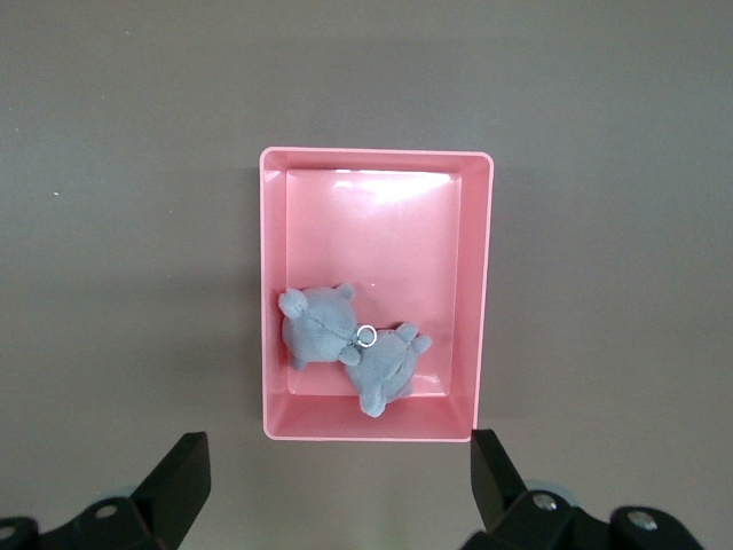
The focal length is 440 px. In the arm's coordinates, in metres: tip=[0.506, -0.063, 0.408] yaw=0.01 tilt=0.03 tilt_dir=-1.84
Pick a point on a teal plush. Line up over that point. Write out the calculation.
Teal plush: pixel (318, 325)
Going straight down, the gripper lands at: (360, 278)
Offset right in the image ≈ -0.046 m
Offset up in the image ≈ -0.044 m
Image right, in the arm's axes = (cos(yaw), sin(yaw)) = (cos(0.01), sin(0.01)) = (1.000, 0.010)
Image up, in the arm's axes = (-sin(yaw), cos(yaw)) = (-0.010, 1.000)
Move = offset right * image right + offset up * image up = -0.046 * (1.000, 0.010) + (-0.044) * (-0.010, 1.000) = (-0.046, -0.044) m
Goal = tip + move = (0.506, -0.063) + (-0.046, -0.044) = (0.460, -0.107) m
Length of the move = sqrt((-0.046)^2 + (-0.044)^2) = 0.064 m
Lined up before moving (within 0.02 m)? 0.064 >= 0.02, so no
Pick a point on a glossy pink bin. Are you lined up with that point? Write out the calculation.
Glossy pink bin: pixel (387, 222)
Going straight down, the gripper lands at: (360, 278)
Offset right in the image ≈ 0.036 m
Offset up in the image ≈ 0.071 m
Image right, in the arm's axes = (cos(yaw), sin(yaw)) = (cos(0.01), sin(0.01)) = (1.000, 0.010)
Image up, in the arm's axes = (-sin(yaw), cos(yaw)) = (-0.010, 1.000)
Move = offset right * image right + offset up * image up = 0.036 * (1.000, 0.010) + 0.071 * (-0.010, 1.000) = (0.035, 0.071) m
Goal = tip + move = (0.506, -0.063) + (0.035, 0.071) = (0.541, 0.008) m
Length of the move = sqrt(0.035^2 + 0.071^2) = 0.079 m
Lined up (within 0.02 m)? 0.079 >= 0.02, so no
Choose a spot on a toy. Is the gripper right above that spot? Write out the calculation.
Toy: pixel (383, 372)
Going straight down, the gripper lands at: (360, 278)
Offset right in the image ≈ 0.026 m
Offset up in the image ≈ -0.102 m
Image right, in the arm's axes = (cos(yaw), sin(yaw)) = (cos(0.01), sin(0.01)) = (1.000, 0.010)
Image up, in the arm's axes = (-sin(yaw), cos(yaw)) = (-0.010, 1.000)
Move = offset right * image right + offset up * image up = 0.026 * (1.000, 0.010) + (-0.102) * (-0.010, 1.000) = (0.027, -0.102) m
Goal = tip + move = (0.506, -0.063) + (0.027, -0.102) = (0.533, -0.165) m
Length of the move = sqrt(0.027^2 + (-0.102)^2) = 0.106 m
Lined up (within 0.02 m)? 0.106 >= 0.02, so no
